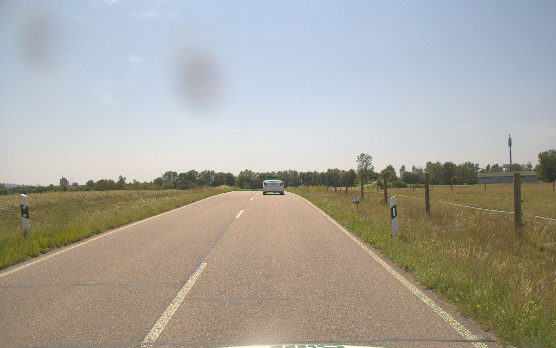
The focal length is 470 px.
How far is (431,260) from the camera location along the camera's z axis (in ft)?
23.4

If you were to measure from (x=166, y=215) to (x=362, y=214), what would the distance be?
287 inches

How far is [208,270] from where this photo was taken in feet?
24.0

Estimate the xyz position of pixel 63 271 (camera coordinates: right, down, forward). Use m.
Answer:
(-3.43, 1.49, 7.32)

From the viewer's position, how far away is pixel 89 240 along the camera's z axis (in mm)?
10569

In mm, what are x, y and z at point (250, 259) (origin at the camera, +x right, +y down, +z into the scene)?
(-564, 1465, 8109)

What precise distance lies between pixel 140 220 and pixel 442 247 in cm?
1010

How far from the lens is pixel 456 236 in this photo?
961cm

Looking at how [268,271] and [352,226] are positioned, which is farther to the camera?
[352,226]

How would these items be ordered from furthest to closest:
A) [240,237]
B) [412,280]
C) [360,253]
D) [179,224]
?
[179,224] → [240,237] → [360,253] → [412,280]

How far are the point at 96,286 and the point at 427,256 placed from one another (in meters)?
4.92

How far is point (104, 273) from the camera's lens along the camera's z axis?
7.15 meters

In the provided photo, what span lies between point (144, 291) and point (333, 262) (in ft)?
10.6

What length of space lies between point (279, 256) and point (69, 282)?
137 inches

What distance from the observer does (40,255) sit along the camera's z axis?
870 cm

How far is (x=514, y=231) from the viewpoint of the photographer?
8.76 meters

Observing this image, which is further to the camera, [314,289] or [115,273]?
[115,273]

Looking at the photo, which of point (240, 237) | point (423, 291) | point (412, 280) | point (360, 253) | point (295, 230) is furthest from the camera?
point (295, 230)

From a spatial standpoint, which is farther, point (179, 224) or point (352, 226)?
point (179, 224)

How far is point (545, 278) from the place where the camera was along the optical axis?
557 centimetres

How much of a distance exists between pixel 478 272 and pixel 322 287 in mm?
2089

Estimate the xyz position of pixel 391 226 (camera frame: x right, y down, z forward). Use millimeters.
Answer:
(2394, 1164, 10239)

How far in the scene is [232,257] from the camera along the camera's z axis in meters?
8.21
